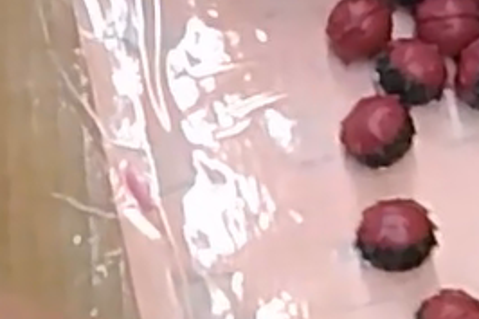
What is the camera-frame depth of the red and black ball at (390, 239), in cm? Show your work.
Edges: (354, 238), (437, 238)
True size parallel to the image plane ~ 2.2 cm
Apparent size = 437 - 354 = 83 px
Focal length ~ 1130 px
Distance = focal length * true size / apparent size = 1130 * 2.2 / 83 = 30.0 cm
